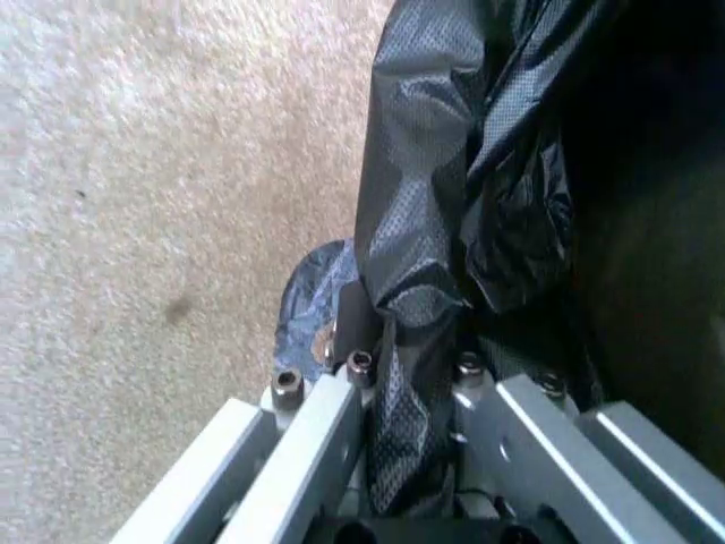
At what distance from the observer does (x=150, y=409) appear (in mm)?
257

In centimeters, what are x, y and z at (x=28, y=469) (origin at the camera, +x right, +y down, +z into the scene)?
(-20.4, 9.0, 22.6)

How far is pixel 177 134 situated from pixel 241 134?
0.052 metres

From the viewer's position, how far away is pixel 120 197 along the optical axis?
0.901 feet

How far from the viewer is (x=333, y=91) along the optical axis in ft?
1.233

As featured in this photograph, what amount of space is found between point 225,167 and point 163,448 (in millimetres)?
170

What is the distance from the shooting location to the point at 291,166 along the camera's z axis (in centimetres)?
33.8

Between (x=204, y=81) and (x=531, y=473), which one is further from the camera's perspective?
(x=204, y=81)

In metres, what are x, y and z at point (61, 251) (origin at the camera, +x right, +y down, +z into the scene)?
(-0.207, -0.012, 0.254)

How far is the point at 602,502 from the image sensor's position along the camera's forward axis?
0.059 meters

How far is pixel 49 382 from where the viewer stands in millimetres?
239

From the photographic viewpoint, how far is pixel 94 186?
0.882 ft

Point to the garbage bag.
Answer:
(453, 204)

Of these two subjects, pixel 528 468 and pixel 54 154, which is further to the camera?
pixel 54 154

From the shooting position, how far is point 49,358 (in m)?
0.241

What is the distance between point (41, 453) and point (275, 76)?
0.926 feet

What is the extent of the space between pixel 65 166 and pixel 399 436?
0.966 feet
